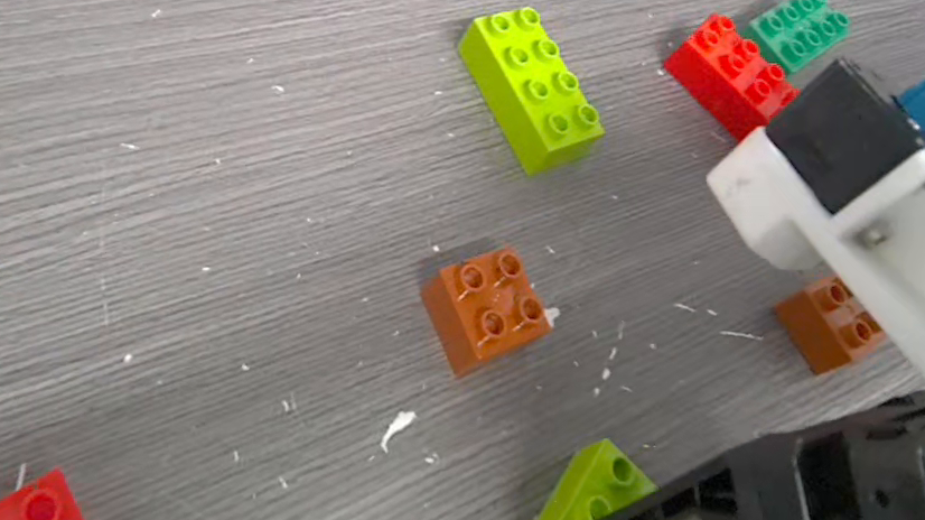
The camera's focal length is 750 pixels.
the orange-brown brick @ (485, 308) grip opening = 3.7 cm
